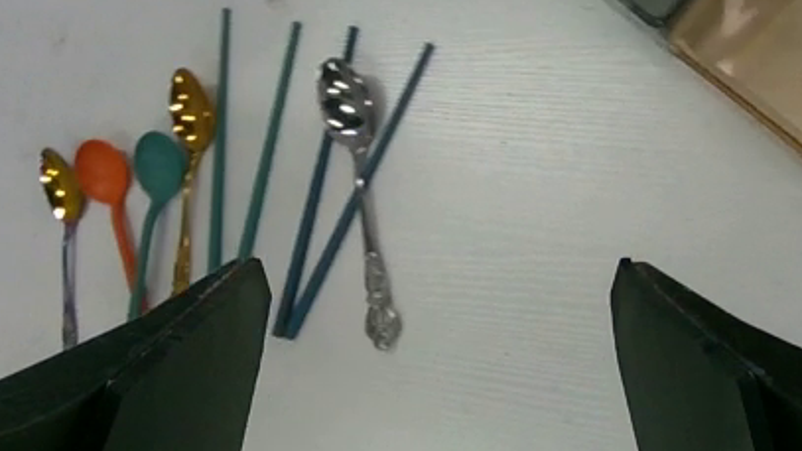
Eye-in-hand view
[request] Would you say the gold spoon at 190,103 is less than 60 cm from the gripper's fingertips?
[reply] Yes
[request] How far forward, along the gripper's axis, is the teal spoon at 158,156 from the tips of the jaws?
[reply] Around 24.6 cm forward.
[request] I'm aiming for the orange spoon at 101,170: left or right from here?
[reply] Going by the photo, left.
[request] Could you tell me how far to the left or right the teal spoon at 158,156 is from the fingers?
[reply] It comes to 17.7 cm left.
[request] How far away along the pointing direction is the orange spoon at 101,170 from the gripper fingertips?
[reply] The orange spoon at 101,170 is 25.1 cm ahead.
